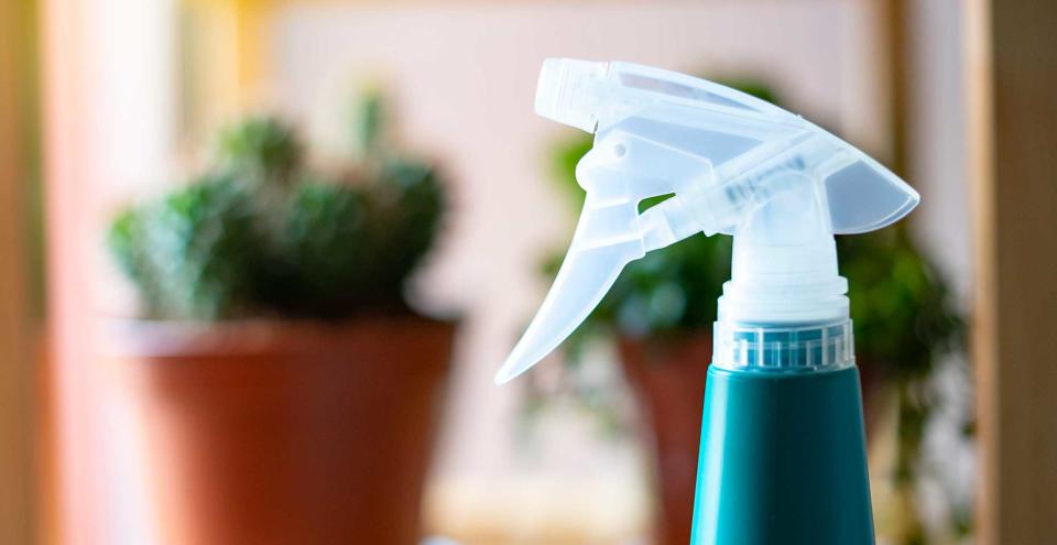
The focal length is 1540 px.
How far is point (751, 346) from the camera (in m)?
0.35
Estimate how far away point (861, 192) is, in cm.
36.6
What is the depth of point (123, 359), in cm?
51.4
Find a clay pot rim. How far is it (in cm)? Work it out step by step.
Location: (252, 334)
Edges: (104, 344), (454, 324)
Apparent size = sqrt((454 - 104)**2 + (344 - 324)**2) = 351 px
True size ~ 11.7 cm
Depth = focal length * true size / apparent size = 1540 * 11.7 / 351 = 51.3 cm
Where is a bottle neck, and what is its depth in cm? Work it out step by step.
Location: (783, 346)
Edges: (714, 347), (853, 346)
Apparent size = sqrt((853 - 714)**2 + (347 - 346)**2) = 139 px
True size ~ 3.2 cm
Depth = focal length * true size / apparent size = 1540 * 3.2 / 139 = 35.5 cm
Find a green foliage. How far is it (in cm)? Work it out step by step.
Location: (282, 232)
Edges: (110, 252), (444, 209)
Apparent size = sqrt((444 - 110)**2 + (252 - 209)**2) = 337 px
True size ~ 11.9 cm
Depth = focal length * true size / apparent size = 1540 * 11.9 / 337 = 54.4 cm
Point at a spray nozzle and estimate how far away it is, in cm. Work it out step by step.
Location: (707, 195)
Edges: (578, 178), (908, 211)
Apparent size = sqrt((908 - 578)**2 + (211 - 178)**2) = 332 px
True size ~ 7.9 cm
Depth = focal length * true size / apparent size = 1540 * 7.9 / 332 = 36.6 cm
